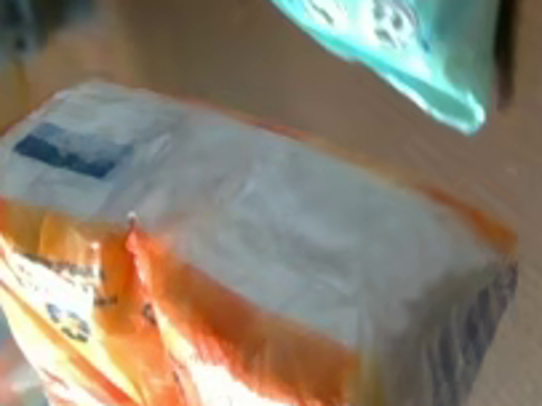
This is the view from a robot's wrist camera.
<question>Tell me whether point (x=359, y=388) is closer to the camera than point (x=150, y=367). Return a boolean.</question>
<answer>true</answer>
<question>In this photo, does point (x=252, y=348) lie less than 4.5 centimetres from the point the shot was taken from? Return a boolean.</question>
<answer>false</answer>
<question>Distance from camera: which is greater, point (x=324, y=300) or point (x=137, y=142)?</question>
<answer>point (x=137, y=142)</answer>
